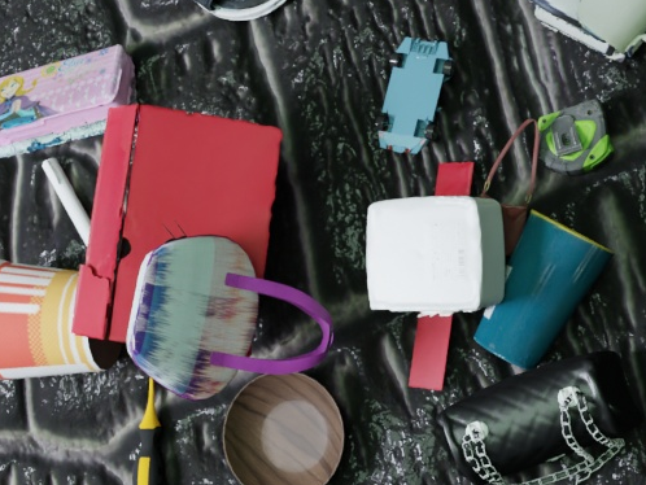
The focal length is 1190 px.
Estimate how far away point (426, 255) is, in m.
0.964
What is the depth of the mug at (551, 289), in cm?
100.9
